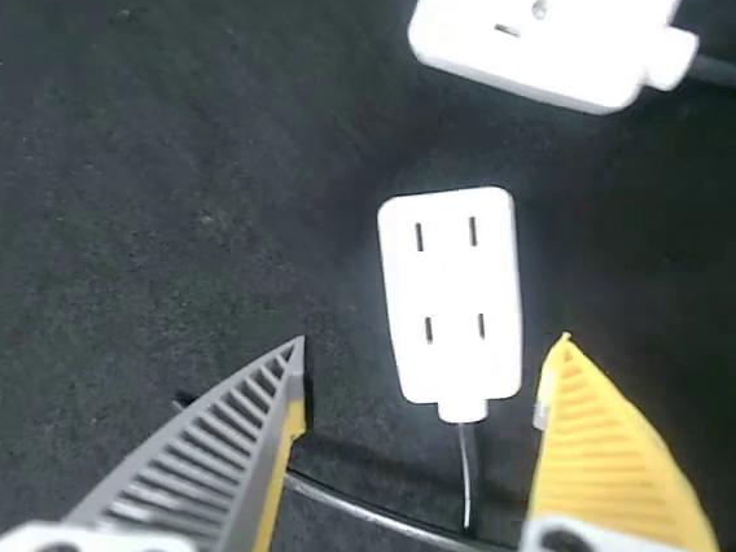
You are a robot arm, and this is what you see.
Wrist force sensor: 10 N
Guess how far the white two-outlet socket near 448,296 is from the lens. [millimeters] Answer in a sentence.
The camera is separated from the white two-outlet socket near 448,296 by 125 mm.
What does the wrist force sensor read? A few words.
10 N
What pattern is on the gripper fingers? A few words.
Parallel ridges or slats
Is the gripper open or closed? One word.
Open
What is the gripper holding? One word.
Nothing
